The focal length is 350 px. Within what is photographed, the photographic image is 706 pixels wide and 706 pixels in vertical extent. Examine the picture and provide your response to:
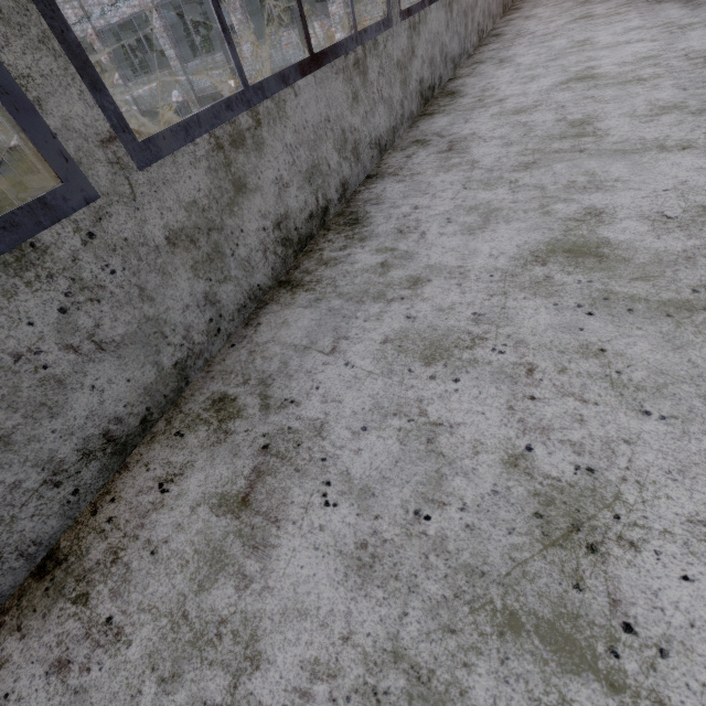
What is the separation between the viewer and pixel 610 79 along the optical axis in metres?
3.19

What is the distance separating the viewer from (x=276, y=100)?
6.30 ft

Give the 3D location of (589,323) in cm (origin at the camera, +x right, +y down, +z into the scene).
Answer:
(90, -11, 134)

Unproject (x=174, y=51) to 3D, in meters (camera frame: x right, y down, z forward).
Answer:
(-8.48, -14.36, 16.80)

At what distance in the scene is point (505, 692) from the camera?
73cm

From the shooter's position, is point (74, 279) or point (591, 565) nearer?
point (591, 565)

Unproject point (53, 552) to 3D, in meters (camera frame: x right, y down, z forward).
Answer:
(-1.03, 0.68, 1.21)

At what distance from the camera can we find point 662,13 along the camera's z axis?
444cm

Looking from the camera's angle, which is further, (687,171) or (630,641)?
(687,171)

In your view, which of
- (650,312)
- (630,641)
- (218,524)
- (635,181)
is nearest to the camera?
(630,641)

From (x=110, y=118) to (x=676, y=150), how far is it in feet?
9.47

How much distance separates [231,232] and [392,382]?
111 cm

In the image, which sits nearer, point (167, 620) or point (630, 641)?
point (630, 641)

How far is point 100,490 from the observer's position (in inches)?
53.0

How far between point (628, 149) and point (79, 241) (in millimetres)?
2979

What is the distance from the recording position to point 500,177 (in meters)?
2.37

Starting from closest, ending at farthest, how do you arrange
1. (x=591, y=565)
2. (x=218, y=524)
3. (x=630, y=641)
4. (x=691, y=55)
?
(x=630, y=641)
(x=591, y=565)
(x=218, y=524)
(x=691, y=55)

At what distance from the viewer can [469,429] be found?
1.16 meters

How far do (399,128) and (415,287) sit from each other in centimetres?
256

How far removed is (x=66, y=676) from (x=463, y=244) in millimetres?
2223

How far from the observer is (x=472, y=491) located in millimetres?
1023

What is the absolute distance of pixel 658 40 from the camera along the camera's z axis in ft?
12.1

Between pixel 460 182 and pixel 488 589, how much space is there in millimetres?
2418
